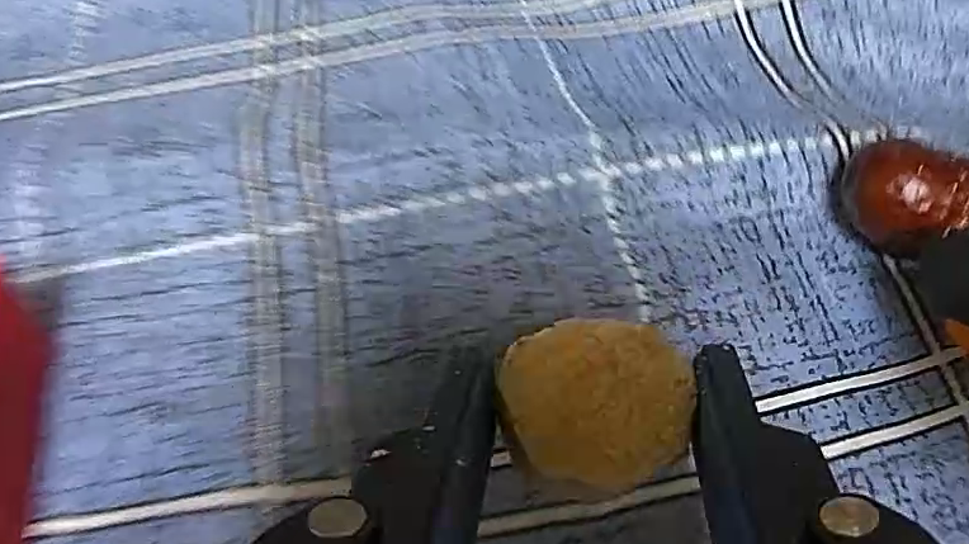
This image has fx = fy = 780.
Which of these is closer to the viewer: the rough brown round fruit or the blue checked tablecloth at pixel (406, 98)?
the rough brown round fruit
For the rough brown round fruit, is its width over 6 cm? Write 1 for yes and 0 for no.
0
